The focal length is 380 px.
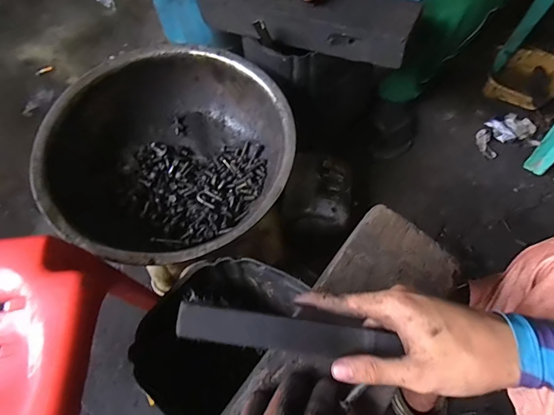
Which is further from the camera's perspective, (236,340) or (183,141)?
(183,141)

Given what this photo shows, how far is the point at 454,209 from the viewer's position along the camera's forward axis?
91.4cm

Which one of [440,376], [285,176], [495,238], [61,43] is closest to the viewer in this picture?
[440,376]

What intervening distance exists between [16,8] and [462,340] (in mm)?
1758

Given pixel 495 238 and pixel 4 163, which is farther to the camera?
pixel 4 163

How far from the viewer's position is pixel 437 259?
16.29 inches

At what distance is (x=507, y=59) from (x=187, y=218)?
3.207 feet

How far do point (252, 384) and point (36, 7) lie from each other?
1623 millimetres

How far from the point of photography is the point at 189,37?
1077 millimetres

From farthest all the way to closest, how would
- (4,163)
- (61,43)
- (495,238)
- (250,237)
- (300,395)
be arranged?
(61,43)
(4,163)
(495,238)
(250,237)
(300,395)

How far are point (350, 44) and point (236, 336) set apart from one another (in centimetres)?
57.0

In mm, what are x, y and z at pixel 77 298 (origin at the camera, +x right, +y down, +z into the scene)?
(-236, 108, 445)

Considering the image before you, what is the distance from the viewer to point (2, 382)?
41.9cm

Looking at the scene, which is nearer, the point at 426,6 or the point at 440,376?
the point at 440,376

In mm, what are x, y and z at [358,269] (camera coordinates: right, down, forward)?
(88, 67, 405)

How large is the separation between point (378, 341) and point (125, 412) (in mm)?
623

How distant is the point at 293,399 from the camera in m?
0.334

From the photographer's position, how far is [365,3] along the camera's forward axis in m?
0.675

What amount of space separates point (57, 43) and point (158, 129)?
786 mm

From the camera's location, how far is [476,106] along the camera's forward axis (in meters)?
1.035

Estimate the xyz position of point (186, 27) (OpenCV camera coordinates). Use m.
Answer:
(-0.253, -0.501, 1.049)

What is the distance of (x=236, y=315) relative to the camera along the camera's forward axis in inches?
12.11

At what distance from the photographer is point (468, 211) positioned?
2.982ft
